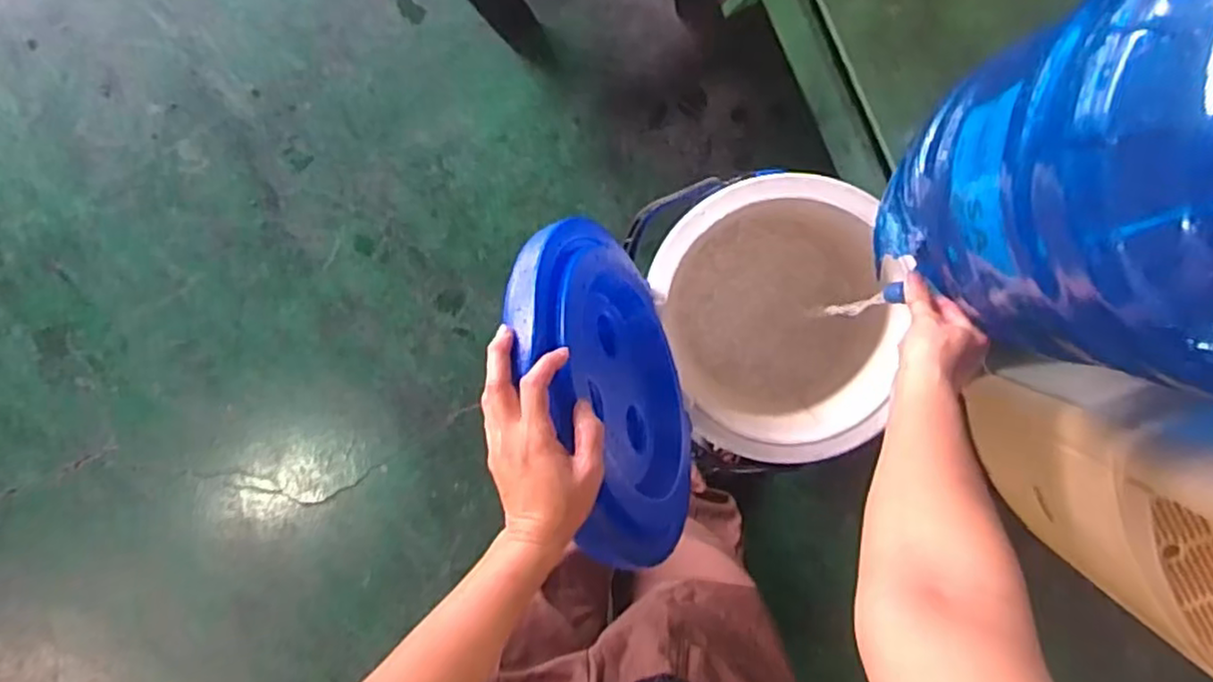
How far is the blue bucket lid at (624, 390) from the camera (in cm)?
63.1
